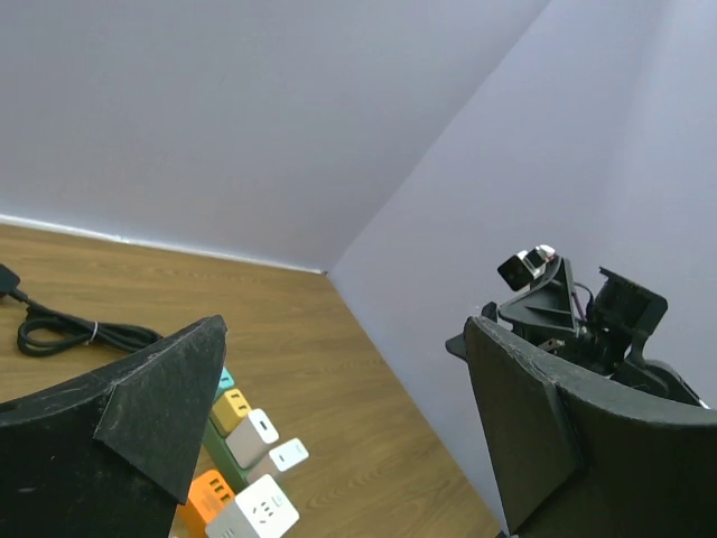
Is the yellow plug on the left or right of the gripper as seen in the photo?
Left
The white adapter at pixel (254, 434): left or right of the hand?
Left
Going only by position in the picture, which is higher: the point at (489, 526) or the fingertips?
The fingertips
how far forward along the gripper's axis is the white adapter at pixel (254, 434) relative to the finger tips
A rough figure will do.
Around 99mm
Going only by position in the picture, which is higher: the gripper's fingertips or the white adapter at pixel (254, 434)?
The gripper's fingertips
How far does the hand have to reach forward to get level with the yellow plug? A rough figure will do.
Around 133mm
